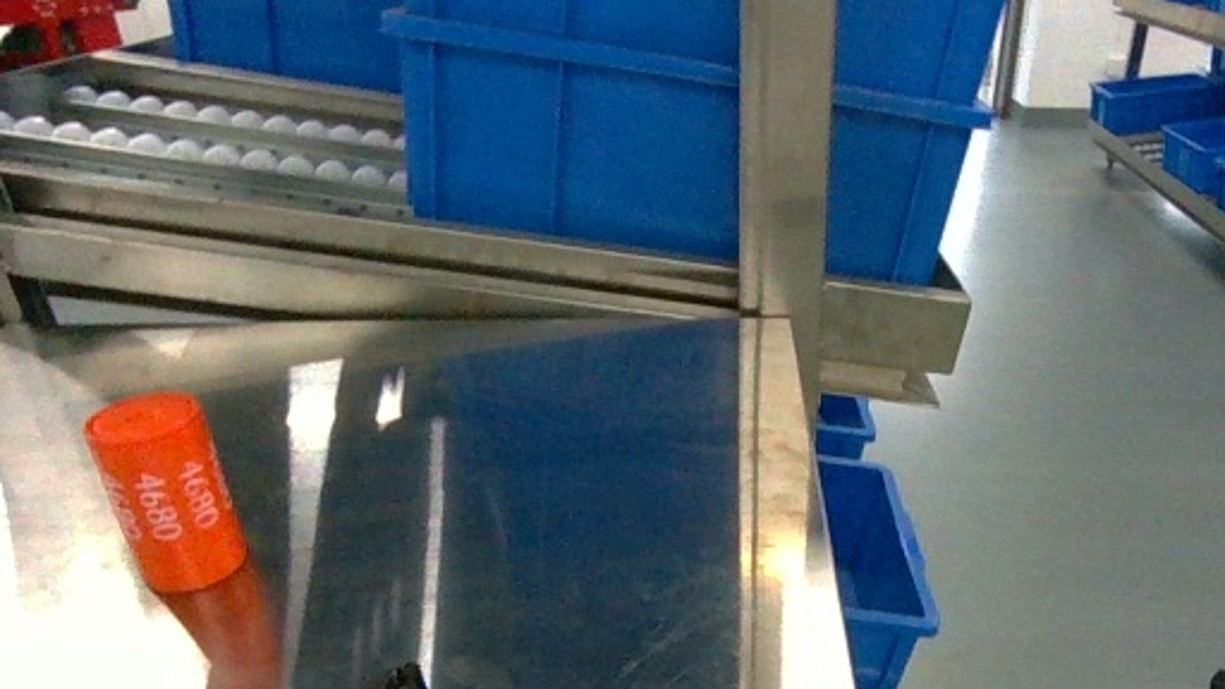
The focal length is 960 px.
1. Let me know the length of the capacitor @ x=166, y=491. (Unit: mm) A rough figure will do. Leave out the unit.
96
